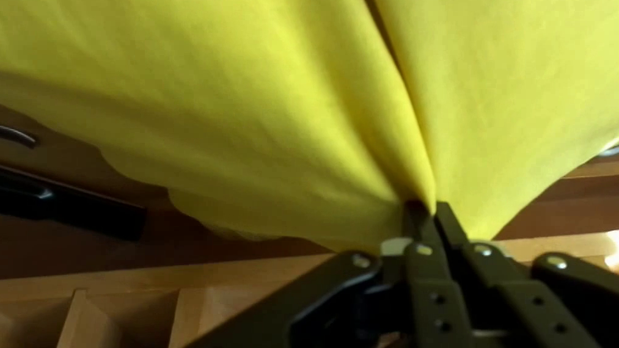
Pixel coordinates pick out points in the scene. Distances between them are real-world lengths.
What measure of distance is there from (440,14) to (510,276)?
0.322 ft

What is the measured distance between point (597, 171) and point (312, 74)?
42.2 cm

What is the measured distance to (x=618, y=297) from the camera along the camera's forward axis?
3.90 inches

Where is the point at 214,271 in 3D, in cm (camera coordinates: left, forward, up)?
(6.5, 31.5, -6.8)

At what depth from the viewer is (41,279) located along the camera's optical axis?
0.323 m

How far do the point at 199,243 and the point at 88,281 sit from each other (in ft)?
0.569

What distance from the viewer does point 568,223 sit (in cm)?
48.2

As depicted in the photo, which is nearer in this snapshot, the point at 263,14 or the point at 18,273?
the point at 263,14

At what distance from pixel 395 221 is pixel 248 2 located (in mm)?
98

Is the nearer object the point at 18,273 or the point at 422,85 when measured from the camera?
the point at 422,85

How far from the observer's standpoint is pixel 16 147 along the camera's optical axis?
428 millimetres

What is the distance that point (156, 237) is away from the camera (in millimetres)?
494

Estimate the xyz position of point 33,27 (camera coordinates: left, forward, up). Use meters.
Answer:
(0.092, 0.158, 0.049)

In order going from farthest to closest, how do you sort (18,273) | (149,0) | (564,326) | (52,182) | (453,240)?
1. (18,273)
2. (52,182)
3. (149,0)
4. (453,240)
5. (564,326)

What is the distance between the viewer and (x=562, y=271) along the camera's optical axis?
110mm

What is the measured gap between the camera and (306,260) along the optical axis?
0.313 meters

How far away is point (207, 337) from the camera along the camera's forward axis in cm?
9.3

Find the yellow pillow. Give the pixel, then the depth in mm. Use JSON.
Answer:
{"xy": [255, 115], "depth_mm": 162}
